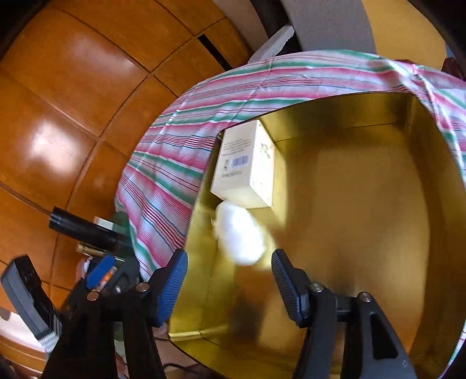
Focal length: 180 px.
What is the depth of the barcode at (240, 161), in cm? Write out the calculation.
Physical size: about 2.1 cm
Opposite edges: (230, 164), (248, 159)
Size in the image = sqrt((248 - 230)^2 + (164 - 159)^2) = 19 px
Depth = focal length * physical size / size in the image = 180 * 2.1 / 19 = 19.9 cm
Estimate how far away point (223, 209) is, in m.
0.19
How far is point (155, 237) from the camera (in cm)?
31.1
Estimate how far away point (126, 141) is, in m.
0.67
